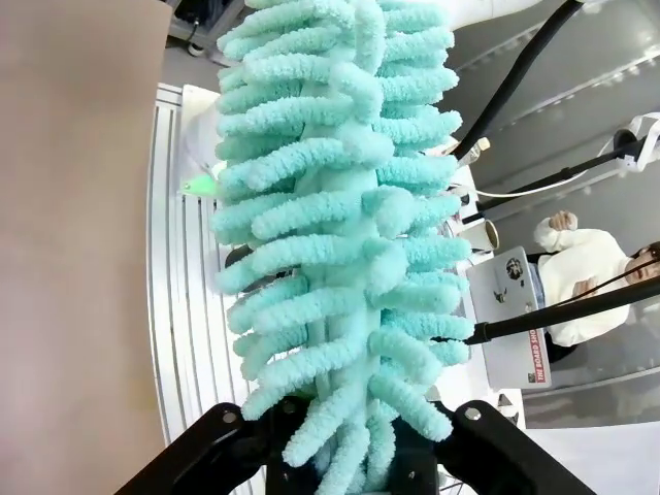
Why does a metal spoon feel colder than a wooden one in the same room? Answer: Metal conducts heat away from your hand faster than wood does.
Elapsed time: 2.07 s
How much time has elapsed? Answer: 2.07 s
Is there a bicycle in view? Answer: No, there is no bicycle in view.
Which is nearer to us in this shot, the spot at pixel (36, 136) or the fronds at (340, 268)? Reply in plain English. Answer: Between the spot at pixel (36, 136) and the fronds at (340, 268), the one that comes first in depth is the fronds at (340, 268).
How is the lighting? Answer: The scene is brightly lit, with some pale areas looking washed out.
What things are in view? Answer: A fluffy teal duster, black gripper parts, a laptop with stickers, a person in a white top, black poles and cables, and a ridged pale surface are in view.
